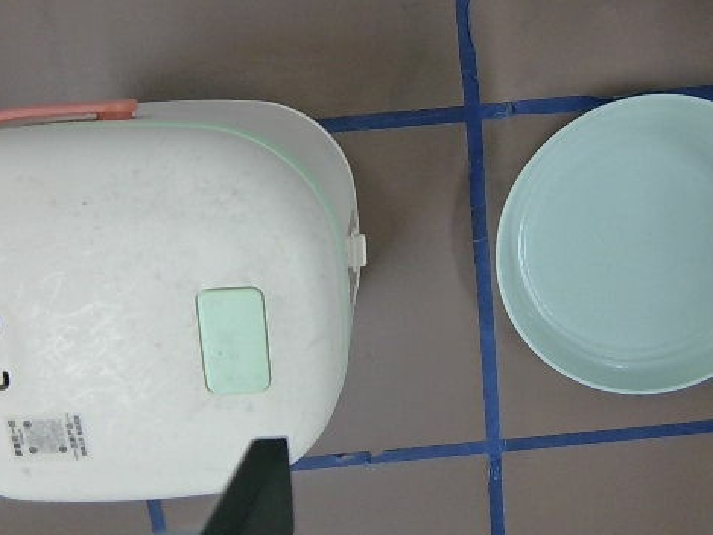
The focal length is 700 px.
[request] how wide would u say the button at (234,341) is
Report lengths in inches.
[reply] 1.0 inches
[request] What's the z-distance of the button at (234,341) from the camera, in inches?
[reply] 11.0 inches
